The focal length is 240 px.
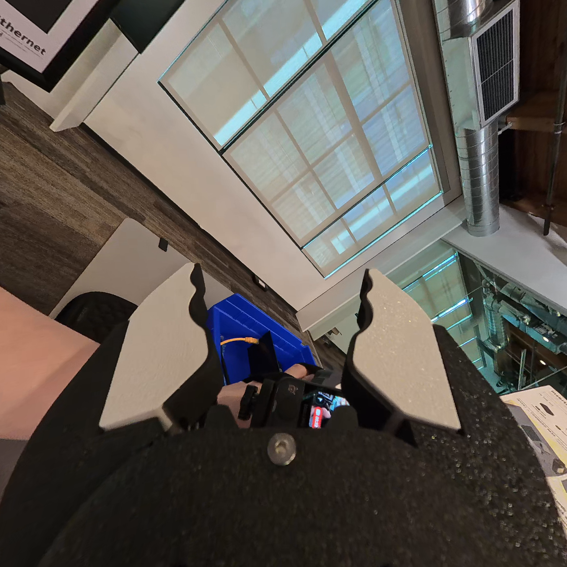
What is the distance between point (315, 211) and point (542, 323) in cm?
359.2

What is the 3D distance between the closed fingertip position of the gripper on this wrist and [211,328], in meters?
0.34

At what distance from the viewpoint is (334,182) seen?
2.97 metres

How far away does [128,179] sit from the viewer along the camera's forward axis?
217.8 centimetres

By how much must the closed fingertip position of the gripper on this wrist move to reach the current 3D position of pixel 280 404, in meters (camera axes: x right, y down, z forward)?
(-0.002, 0.087, 0.009)

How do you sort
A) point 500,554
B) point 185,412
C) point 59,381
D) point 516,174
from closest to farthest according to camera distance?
1. point 500,554
2. point 185,412
3. point 59,381
4. point 516,174

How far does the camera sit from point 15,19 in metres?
0.39

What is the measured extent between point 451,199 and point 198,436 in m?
4.36

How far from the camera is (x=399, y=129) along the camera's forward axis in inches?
109.64

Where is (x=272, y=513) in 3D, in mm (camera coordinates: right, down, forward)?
(-2, 39, 40)

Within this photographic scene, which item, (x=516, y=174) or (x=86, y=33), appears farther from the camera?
(x=516, y=174)

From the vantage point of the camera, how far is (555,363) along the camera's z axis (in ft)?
13.85

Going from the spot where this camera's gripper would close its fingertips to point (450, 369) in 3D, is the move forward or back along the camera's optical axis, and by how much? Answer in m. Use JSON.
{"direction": "back", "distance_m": 0.072}

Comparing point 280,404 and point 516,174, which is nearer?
point 280,404

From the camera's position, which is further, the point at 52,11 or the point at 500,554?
the point at 52,11

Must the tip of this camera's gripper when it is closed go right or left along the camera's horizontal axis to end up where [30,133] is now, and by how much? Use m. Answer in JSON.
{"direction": "left", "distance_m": 1.621}

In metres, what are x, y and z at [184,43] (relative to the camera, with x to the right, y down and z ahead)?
(-0.795, -1.933, 1.914)

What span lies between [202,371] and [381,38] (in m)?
3.35

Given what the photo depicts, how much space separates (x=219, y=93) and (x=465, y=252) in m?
3.35

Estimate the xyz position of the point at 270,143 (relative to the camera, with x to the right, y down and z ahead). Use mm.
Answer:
(-137, -1502, 2544)

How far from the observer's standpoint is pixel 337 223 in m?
3.31

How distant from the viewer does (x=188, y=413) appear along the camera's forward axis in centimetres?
6.5

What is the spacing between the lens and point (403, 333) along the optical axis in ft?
0.27

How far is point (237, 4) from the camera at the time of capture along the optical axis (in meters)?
1.91

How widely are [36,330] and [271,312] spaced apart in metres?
2.95

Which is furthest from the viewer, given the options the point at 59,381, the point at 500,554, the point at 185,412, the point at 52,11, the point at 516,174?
the point at 516,174

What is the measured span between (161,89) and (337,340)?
450.5cm
